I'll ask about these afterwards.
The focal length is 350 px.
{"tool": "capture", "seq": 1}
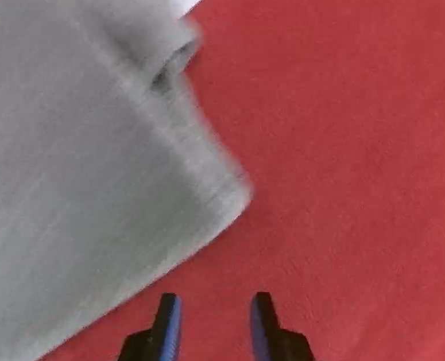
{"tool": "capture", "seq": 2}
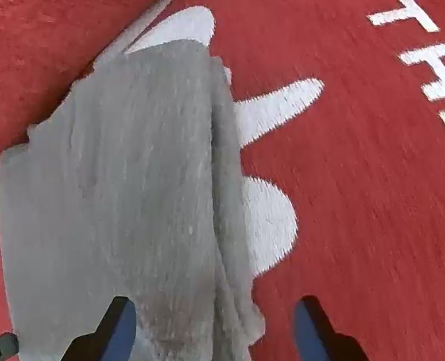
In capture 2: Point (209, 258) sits 0.152 metres from the camera.
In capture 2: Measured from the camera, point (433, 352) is 0.109 metres away.
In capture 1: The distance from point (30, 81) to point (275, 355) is 0.166 metres.
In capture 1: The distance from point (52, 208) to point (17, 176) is 0.031 metres.
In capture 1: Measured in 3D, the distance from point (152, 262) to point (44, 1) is 0.154 metres.
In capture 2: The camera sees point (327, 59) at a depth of 0.156 metres.
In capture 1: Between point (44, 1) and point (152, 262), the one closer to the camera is point (152, 262).
